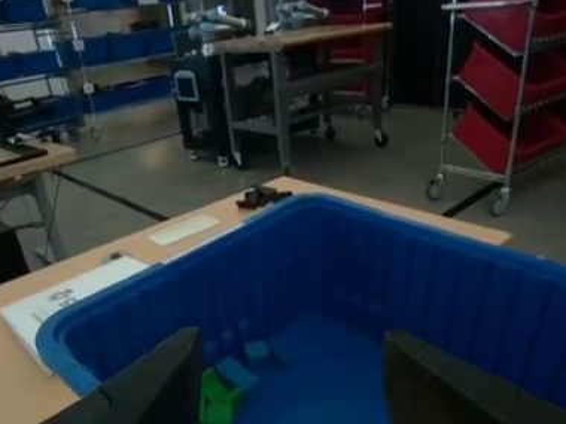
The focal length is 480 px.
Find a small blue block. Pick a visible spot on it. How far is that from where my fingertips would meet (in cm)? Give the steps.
Where the fingertips would meet: at (298, 351), depth: about 11.0 cm
Small blue block: at (239, 375), depth: about 62.8 cm
Ahead = object depth - fingertip depth = 62.8 - 11.0 = 51.8 cm
Right of the fingertips: about -2.9 cm
Down from the fingertips: about 12.1 cm
Distance = sqrt(ahead^2 + right^2 + down^2) = sqrt(51.8^2 + (-2.9)^2 + 12.1^2) = 53.3 cm
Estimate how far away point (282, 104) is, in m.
3.525
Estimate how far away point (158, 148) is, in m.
4.867
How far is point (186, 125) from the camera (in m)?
4.262
